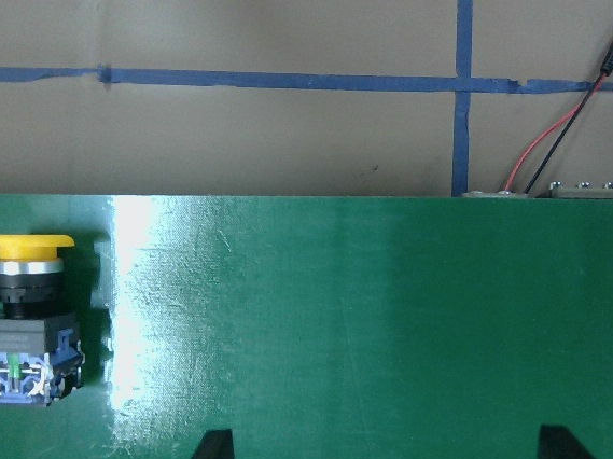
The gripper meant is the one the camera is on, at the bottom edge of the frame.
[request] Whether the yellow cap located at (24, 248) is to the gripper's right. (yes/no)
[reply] no
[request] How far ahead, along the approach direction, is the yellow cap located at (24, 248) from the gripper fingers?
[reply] ~8.0 centimetres
